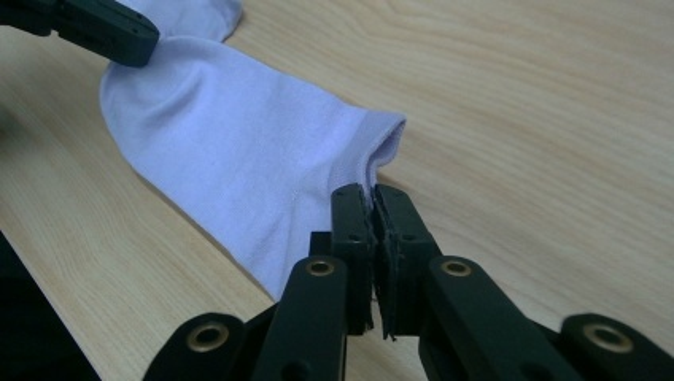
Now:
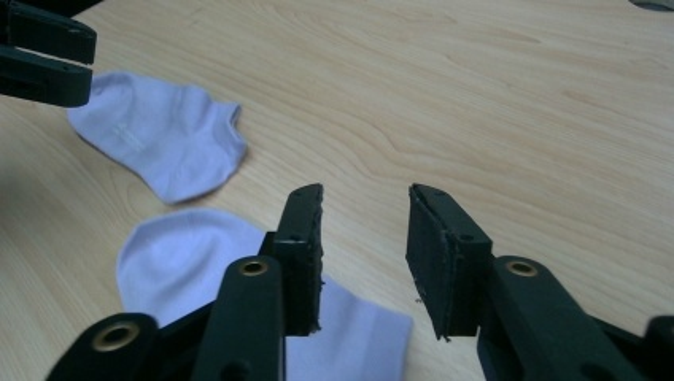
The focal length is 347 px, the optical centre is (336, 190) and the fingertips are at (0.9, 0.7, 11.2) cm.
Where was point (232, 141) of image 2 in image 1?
[228, 2]
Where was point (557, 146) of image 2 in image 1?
[565, 7]
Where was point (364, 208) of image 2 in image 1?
[357, 65]
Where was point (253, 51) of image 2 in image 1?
out of view
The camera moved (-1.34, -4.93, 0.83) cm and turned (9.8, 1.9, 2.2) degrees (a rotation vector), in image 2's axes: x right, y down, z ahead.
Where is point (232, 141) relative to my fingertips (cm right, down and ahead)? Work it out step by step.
In image 1: (228, 2)
Lens distortion: small
Without the rotation = (228, 2) rotated by (-9.8, -1.9, -2.2) degrees = (218, 75)
Disparity in y = 75 − 141 = -66 px
Pixels from centre = 75 − 190 = -115 px
Depth = (focal length × move down − pixels from centre × move ahead) ÷ disparity = (347 × (-4.93) − (-115) × 0.83) ÷ (-66) = (-1710.71 − (-95.45)) ÷ (-66) = -1615.26 ÷ (-66) = 24.5 cm
Right of the camera = (x − centre x) × depth ÷ focal length = (232 − 336) × 24.5 ÷ 347 = -7.3 cm
Down from the camera = (y − centre y) × depth ÷ focal length = (141 − 190) × 24.5 ÷ 347 = -3.5 cm
Offset = (right, down, depth) − fingertips = (-7.3, -3.5, 24.5) − (0.9, 0.7, 11.2) = (-8.2, -4.2, 13.3) cm
Would closing now pinch that exact spot? no
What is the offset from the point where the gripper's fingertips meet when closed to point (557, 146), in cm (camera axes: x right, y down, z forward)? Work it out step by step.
In image 1: (565, 7)
Lens distortion: small
Without the rotation = (565, 7) rotated by (-9.8, -1.9, -2.2) degrees = (528, 72)
Disparity in y = 72 − 146 = -74 px
Pixels from centre = 72 − 190 = -118 px
Depth = (focal length × move down − pixels from centre × move ahead) ÷ disparity = (347 × (-4.93) − (-118) × 0.83) ÷ (-74) = (-1710.71 − (-97.94)) ÷ (-74) = -1612.77 ÷ (-74) = 21.8 cm
Right of the camera = (x − centre x) × depth ÷ focal length = (557 − 336) × 21.8 ÷ 347 = 13.9 cm
Down from the camera = (y − centre y) × depth ÷ focal length = (146 − 190) × 21.8 ÷ 347 = -2.8 cm
Offset = (right, down, depth) − fingertips = (13.9, -2.8, 21.8) − (0.9, 0.7, 11.2) = (13.0, -3.5, 10.6) cm
Would closing now pinch that exact spot? no
